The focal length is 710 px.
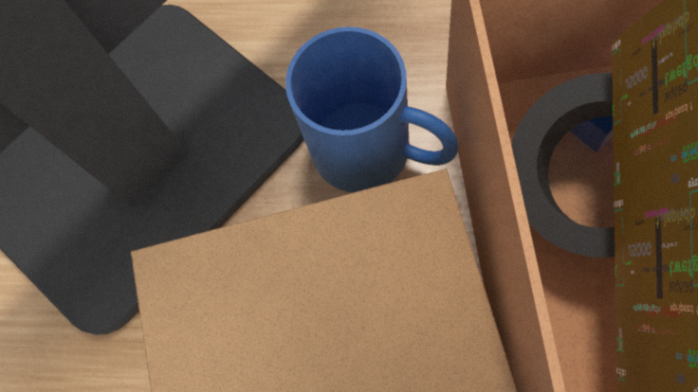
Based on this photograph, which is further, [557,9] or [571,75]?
[571,75]

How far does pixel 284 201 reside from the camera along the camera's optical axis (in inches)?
20.06

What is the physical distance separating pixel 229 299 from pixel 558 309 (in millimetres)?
212

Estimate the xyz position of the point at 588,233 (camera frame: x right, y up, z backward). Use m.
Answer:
(0.142, -0.022, -0.418)

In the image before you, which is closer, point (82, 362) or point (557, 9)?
point (557, 9)

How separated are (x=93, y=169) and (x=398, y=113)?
190mm

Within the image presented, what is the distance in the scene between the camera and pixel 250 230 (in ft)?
1.384

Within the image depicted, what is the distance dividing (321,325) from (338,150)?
0.347 ft

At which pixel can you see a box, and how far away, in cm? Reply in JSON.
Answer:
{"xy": [324, 316], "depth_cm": 40.1}

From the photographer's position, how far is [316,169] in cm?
51.3

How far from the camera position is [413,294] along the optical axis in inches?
15.75

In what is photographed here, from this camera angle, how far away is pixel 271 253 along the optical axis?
1.365ft

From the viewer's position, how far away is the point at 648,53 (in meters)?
0.354

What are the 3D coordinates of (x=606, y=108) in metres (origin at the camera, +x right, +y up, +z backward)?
(0.161, 0.055, -0.440)

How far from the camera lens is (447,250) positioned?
0.406m

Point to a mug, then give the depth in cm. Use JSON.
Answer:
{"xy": [354, 98], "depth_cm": 51.6}

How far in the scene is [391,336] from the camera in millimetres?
394

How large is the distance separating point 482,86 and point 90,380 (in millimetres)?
323

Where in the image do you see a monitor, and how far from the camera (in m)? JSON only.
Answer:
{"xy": [99, 116], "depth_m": 0.414}
